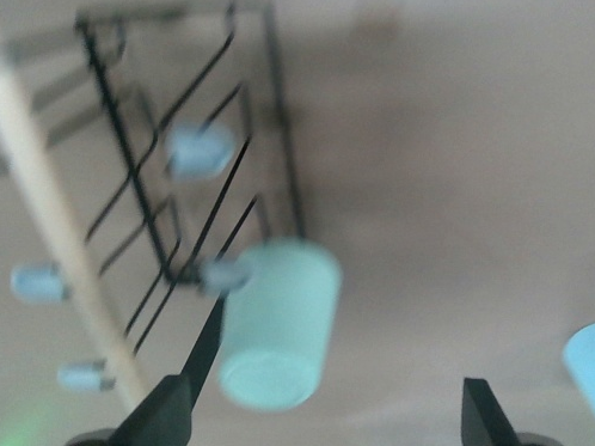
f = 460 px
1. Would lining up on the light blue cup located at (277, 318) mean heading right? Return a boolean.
false
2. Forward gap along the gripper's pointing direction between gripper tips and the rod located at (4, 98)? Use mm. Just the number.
16
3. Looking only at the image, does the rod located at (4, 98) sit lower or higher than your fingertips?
higher
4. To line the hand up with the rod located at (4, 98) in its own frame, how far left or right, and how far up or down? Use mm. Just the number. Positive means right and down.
[-119, -103]
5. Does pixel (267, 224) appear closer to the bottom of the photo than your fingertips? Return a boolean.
false
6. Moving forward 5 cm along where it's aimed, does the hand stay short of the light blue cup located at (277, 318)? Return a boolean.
true
